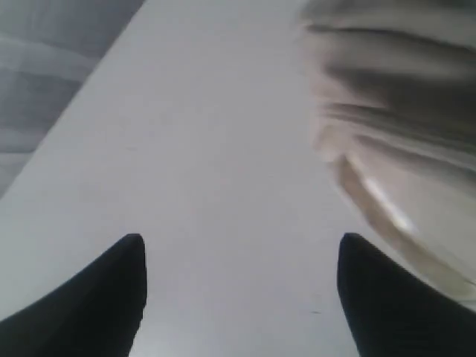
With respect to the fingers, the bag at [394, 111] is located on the right.
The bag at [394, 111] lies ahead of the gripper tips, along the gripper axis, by 178 millimetres.
